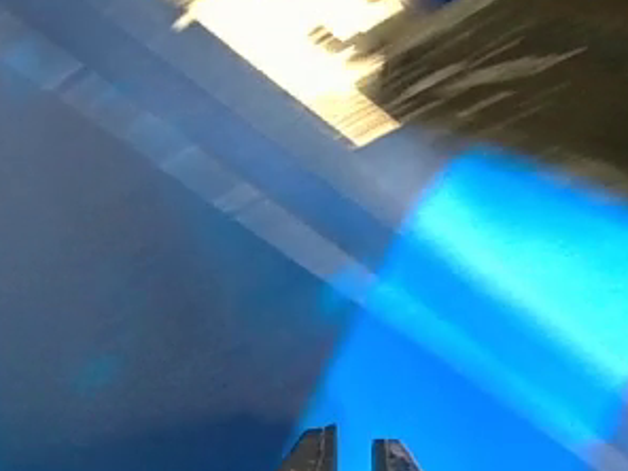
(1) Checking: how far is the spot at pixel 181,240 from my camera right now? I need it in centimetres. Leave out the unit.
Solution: 17.3
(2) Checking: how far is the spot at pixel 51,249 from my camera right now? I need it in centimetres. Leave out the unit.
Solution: 16.7
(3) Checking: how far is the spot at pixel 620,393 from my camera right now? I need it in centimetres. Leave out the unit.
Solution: 20.0
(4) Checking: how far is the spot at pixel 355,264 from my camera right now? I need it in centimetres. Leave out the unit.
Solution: 18.2
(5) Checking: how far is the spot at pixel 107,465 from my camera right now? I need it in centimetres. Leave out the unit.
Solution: 17.0
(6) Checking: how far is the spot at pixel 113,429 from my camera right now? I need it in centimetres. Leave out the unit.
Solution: 17.0
